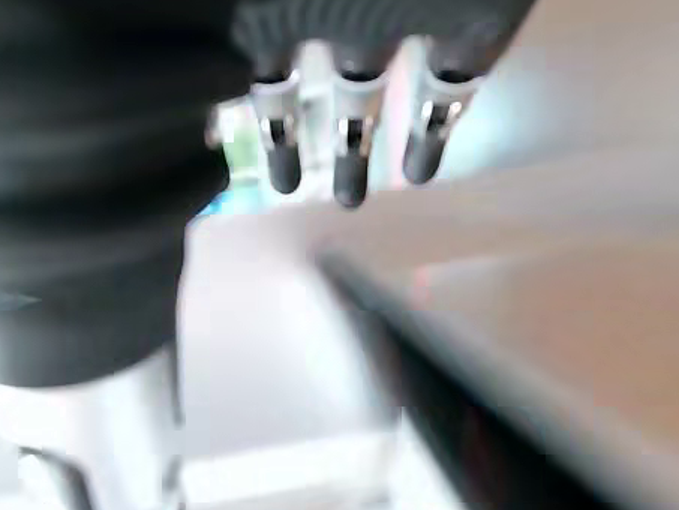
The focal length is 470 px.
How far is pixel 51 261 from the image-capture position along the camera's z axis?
0.061 m

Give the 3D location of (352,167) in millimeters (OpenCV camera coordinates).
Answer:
(4, -30, 170)

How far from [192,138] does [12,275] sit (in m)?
0.032

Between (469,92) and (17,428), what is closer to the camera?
(17,428)

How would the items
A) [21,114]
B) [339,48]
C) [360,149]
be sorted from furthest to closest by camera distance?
[360,149]
[339,48]
[21,114]

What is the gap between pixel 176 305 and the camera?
0.275 ft

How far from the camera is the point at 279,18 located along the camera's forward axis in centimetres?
7.5

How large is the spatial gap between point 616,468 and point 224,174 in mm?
113

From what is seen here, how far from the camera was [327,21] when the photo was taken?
0.252ft

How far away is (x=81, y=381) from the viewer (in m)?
0.081

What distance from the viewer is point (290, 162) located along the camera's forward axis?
16.7cm

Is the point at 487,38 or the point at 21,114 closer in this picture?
the point at 21,114

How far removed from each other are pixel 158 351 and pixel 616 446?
0.113 meters

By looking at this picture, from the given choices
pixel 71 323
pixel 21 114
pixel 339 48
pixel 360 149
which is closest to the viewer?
pixel 21 114

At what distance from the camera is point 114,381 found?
8.9 centimetres

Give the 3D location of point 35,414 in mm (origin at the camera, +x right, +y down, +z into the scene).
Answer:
(-64, 33, 90)

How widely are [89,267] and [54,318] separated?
0.047 ft

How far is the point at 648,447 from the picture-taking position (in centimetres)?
11.7

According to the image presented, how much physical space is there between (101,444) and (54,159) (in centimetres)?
7.6

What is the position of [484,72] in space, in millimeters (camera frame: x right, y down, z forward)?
(34, -43, 126)

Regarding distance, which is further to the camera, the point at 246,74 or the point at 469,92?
the point at 469,92

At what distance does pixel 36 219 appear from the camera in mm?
57
